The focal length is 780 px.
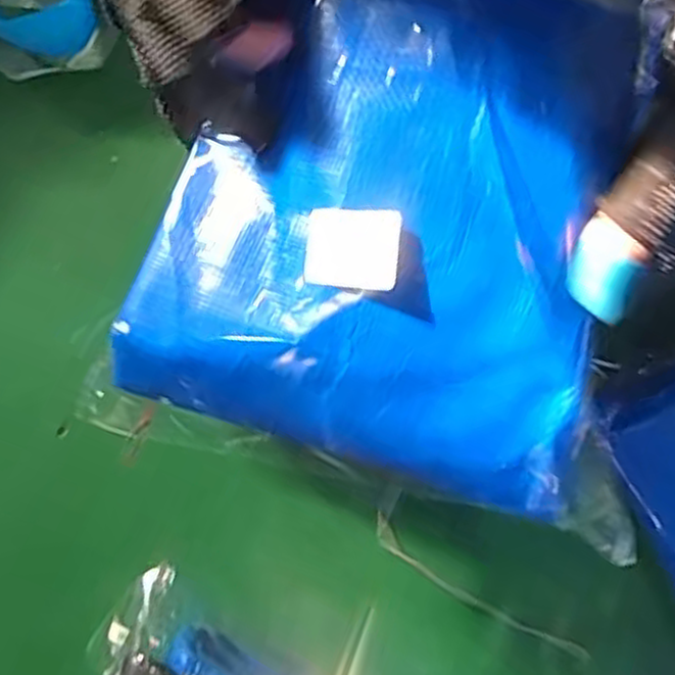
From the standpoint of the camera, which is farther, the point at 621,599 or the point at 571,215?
the point at 621,599

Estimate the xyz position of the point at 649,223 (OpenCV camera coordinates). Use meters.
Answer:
(0.116, -0.045, 0.288)

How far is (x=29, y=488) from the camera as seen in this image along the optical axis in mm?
481

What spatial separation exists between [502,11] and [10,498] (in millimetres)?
388

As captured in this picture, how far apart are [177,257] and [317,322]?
0.243 feet

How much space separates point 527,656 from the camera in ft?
1.576

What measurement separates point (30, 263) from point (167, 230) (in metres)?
0.164

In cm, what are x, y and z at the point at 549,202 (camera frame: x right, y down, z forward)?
(8.5, -5.6, 31.0)

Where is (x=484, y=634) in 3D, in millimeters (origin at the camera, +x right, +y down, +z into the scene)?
(83, 163, 484)

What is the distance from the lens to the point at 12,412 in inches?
18.93

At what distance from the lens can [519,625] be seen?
483 millimetres

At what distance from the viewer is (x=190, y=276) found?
346 mm

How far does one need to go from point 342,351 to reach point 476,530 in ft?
0.590

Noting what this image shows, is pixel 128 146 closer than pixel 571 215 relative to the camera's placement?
No

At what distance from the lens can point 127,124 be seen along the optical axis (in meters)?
0.472

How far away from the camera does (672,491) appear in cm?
44.8

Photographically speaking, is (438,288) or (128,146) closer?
(438,288)

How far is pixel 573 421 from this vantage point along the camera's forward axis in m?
0.316

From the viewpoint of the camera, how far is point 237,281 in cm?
34.0

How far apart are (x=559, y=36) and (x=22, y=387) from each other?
1.204 ft

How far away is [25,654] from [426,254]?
0.337 meters
